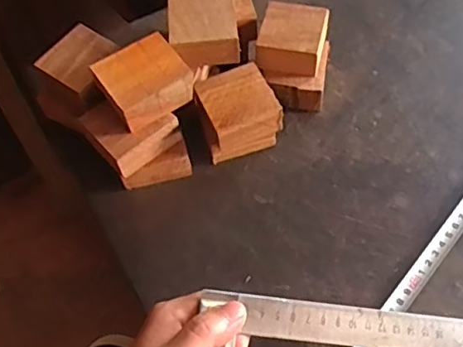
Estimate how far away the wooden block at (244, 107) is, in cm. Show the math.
Edge pixels: (228, 70), (253, 153)
True size ≈ 7.3 cm
Size in the image = √((253 - 228)² + (153 - 70)²) = 87 px
Focal length ≈ 560 px
Distance = focal length · true size / size in the image = 560 · 7.3 / 87 = 47.0 cm
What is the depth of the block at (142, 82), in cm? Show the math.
Edge pixels: (111, 103), (185, 62)
True size ≈ 6.6 cm
Size in the image = √((185 - 111)² + (103 - 62)²) = 85 px
Distance = focal length · true size / size in the image = 560 · 6.6 / 85 = 43.5 cm
